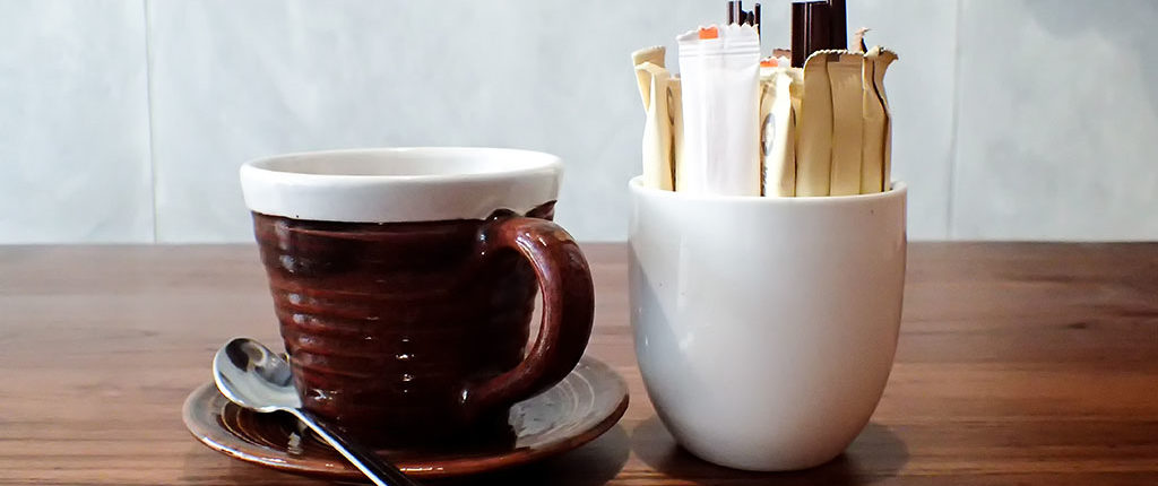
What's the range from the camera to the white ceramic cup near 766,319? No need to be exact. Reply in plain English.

About 43 cm from the camera.

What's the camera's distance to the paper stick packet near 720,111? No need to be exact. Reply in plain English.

I'd say 43 cm.

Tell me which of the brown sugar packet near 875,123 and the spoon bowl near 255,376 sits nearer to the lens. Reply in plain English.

The brown sugar packet, it seems.

